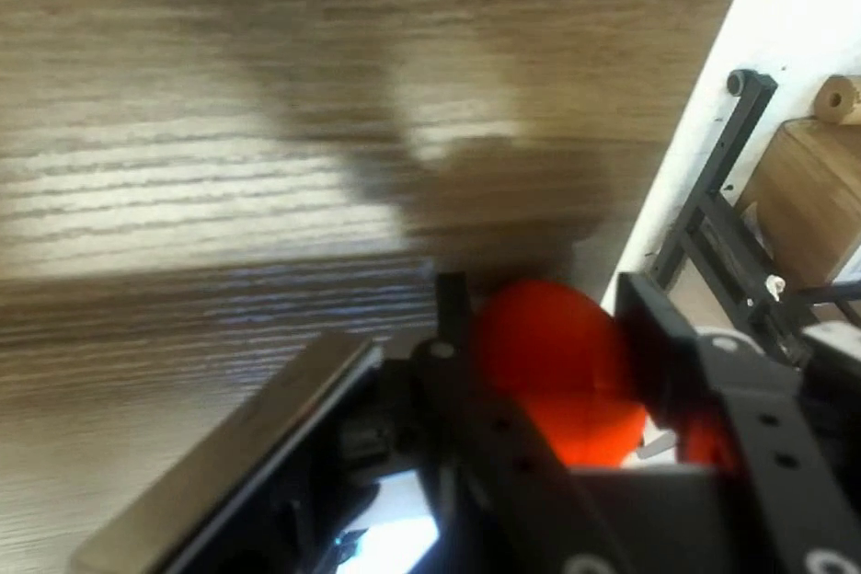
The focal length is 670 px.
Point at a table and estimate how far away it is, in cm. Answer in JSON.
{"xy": [81, 50], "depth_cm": 11.0}
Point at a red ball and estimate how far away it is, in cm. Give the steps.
Position in the image: (549, 345)
Endpoints: (496, 292), (638, 446)
Span in the image = sqrt((638 - 496)^2 + (446 - 292)^2) = 209 px
Real span ≈ 4.8 cm
Depth = focal length * real span / span in the image = 670 * 4.8 / 209 = 15.4 cm
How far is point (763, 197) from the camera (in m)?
1.079
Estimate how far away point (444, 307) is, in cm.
14.7
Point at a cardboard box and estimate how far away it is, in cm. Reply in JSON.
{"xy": [834, 189], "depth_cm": 96.9}
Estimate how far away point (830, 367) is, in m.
0.118
